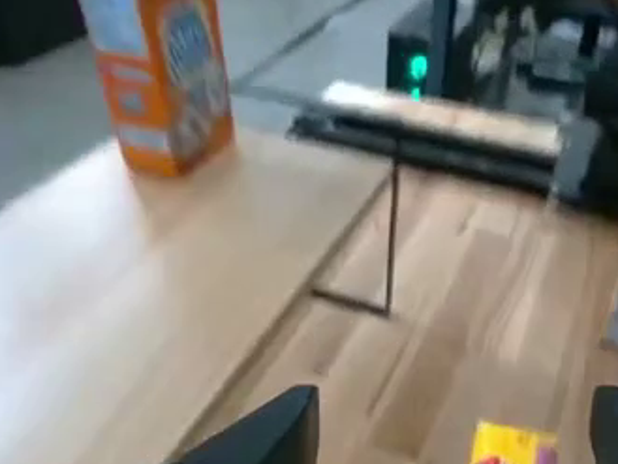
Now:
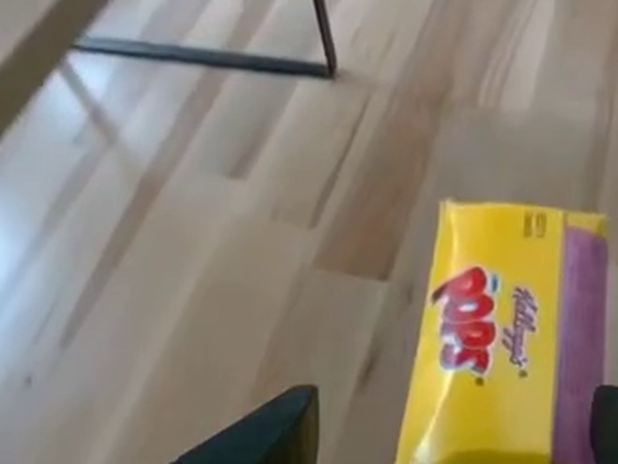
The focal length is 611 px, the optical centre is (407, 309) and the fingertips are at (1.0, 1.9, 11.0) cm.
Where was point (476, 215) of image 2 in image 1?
[494, 430]
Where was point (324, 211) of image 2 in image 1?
[376, 407]
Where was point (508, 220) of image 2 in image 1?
[511, 435]
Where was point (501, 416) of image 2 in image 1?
out of view
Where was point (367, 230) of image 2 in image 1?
[405, 424]
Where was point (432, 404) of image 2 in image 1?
out of view
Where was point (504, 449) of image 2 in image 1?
out of view
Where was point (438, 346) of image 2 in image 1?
out of view
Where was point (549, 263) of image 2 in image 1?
[530, 459]
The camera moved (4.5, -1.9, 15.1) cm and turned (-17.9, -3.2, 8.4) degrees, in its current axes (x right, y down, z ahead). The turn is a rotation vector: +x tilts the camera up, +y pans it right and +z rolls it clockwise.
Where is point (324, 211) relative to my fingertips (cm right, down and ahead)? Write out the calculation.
In image 1: (376, 407)
Lens distortion: small
Corrected for the turn = (376, 407) rotated by (17.9, 3.2, -8.4) degrees = (411, 216)
Disparity in x = 411 − 324 = 87 px
Pixels from centre = 411 − 407 = 4 px
Depth = (focal length × move right − pixels from centre × move ahead) / disparity = (611 × 4.5 − 4 × 15.1) / 87 = (2749.5 − 60.4) / 87 = 2689.1 / 87 = 30.9 cm
Right of the camera = (x − centre x) × depth / focal length = (324 − 407) × 30.9 / 611 = -4.2 cm
Down from the camera = (y − centre y) × depth / focal length = (211 − 309) × 30.9 / 611 = -5.0 cm
Offset = (right, down, depth) − fingertips = (-4.2, -5.0, 30.9) − (1.0, 1.9, 11.0) = (-5.2, -6.9, 19.9) cm
Between the fingers? no
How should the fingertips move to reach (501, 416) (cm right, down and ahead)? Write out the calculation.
In image 1: out of view, so can't triangulate
Estimated depth ≈ 11.5 cm
Right of the camera = (x − centre x) × depth / focal length = (501 − 407) × 11.5 / 611 = 1.8 cm
Down from the camera = (y − centre y) × depth / focal length = (416 − 309) × 11.5 / 611 = 2.0 cm
Offset = (right, down, depth) − fingertips = (1.8, 2.0, 11.5) − (1.0, 1.9, 11.0) = (0.8, 0.1, 0.5) cm
Between the fingers? yes
